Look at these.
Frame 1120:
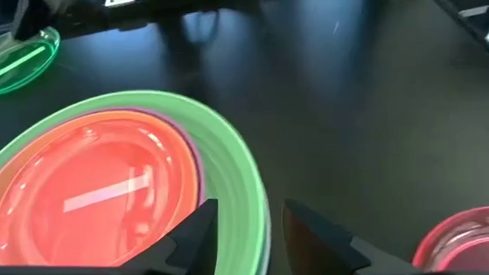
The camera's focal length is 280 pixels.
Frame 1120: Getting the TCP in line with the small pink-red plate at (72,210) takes 0.139 m left and 0.067 m down.
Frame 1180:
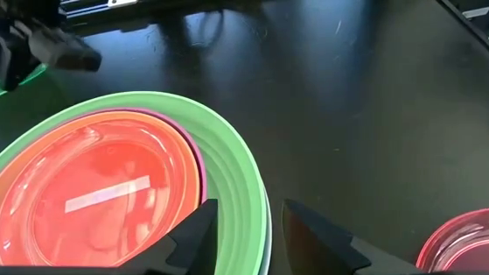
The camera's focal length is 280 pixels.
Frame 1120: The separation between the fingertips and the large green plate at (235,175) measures 0.114 m.
